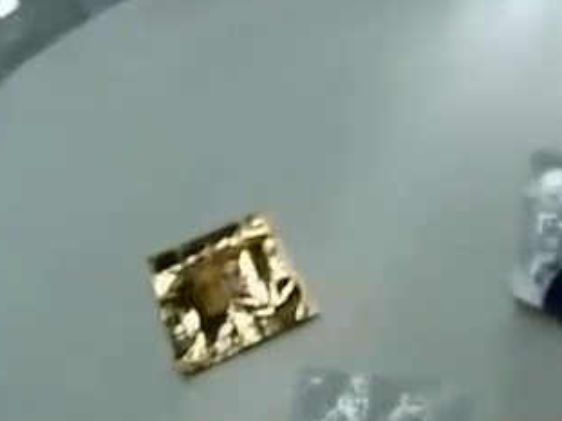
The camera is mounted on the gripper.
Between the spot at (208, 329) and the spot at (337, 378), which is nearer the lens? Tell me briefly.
Looks like the spot at (337, 378).
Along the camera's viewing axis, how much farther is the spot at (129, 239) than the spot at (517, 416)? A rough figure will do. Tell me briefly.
I'd say 4 in.
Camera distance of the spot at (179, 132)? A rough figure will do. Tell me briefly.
10 in from the camera.
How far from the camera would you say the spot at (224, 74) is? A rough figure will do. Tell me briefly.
Approximately 12 in.
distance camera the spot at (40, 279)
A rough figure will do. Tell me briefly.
Approximately 8 in.
